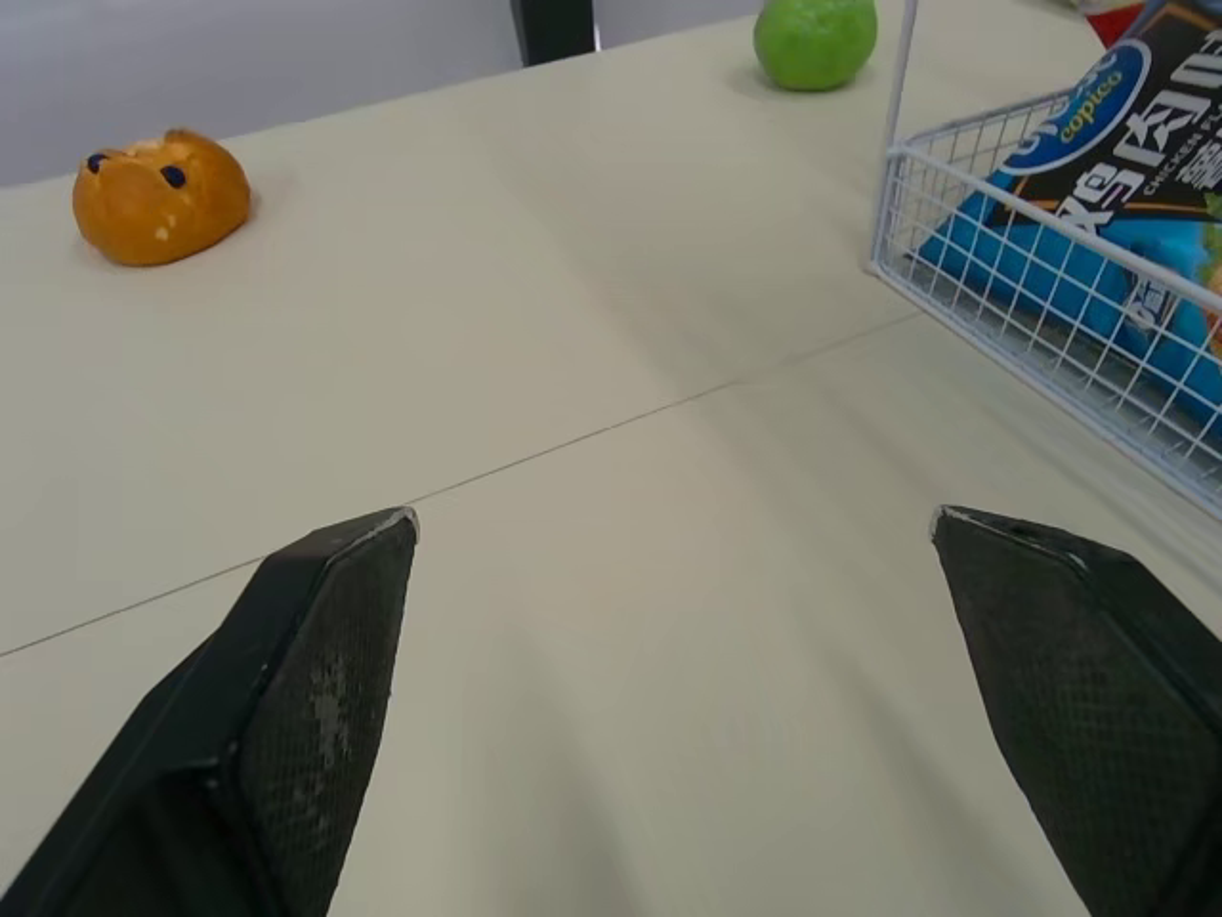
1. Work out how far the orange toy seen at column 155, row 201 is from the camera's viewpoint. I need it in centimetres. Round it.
37 centimetres
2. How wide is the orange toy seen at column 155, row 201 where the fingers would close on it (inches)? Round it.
3 inches
